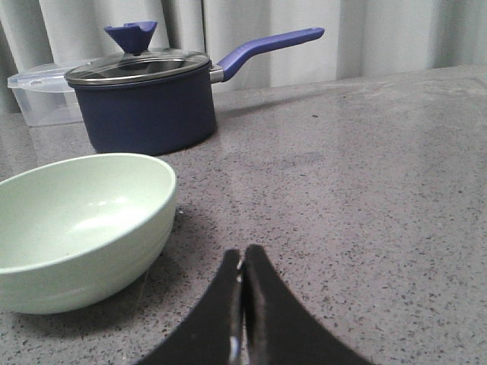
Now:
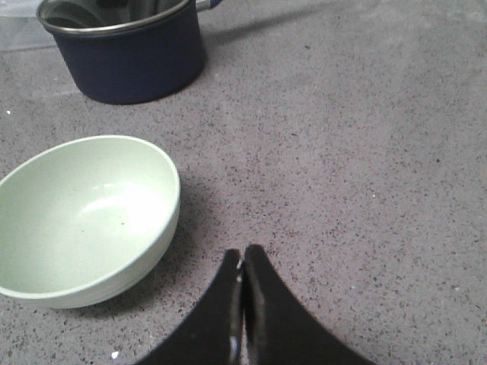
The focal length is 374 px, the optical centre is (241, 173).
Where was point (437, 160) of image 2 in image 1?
[460, 191]
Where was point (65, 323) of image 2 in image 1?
[24, 343]
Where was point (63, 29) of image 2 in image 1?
[85, 80]
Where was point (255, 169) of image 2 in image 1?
[261, 202]
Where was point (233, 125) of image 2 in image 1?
[241, 169]
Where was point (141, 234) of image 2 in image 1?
hidden
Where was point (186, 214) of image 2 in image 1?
[184, 240]
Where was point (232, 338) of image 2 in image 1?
on the gripper
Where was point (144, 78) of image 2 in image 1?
[156, 130]
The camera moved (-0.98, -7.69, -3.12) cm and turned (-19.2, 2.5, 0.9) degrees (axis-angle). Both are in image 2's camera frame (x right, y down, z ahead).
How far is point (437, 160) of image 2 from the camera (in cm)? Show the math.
Same point in image 1: (460, 191)
Lens distortion: small
Corrected for the turn = (460, 191) rotated by (19.2, -2.5, -0.9) degrees = (446, 60)
Shift in y = 60 − 160 = -100 px
Pixels from centre = 60 − 173 = -113 px
Depth = (focal length × move down − pixels from centre × move ahead) ÷ shift = (374 × (-7.69) − (-113) × (-3.12)) ÷ (-100) = (-2876.06 − 352.56) ÷ (-100) = -3228.62 ÷ (-100) = 32.3 cm
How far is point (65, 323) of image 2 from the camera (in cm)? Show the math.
Same point in image 1: (24, 343)
Lens distortion: small
Corrected for the turn = (24, 343) rotated by (19.2, -2.5, -0.9) degrees = (24, 213)
Shift in y = 213 − 323 = -110 px
Pixels from centre = 213 − 173 = 40 px
Depth = (focal length × move down − pixels from centre × move ahead) ÷ shift = (374 × (-7.69) − 40 × (-3.12)) ÷ (-110) = (-2876.06 − (-124.8)) ÷ (-110) = -2751.26 ÷ (-110) = 25.0 cm
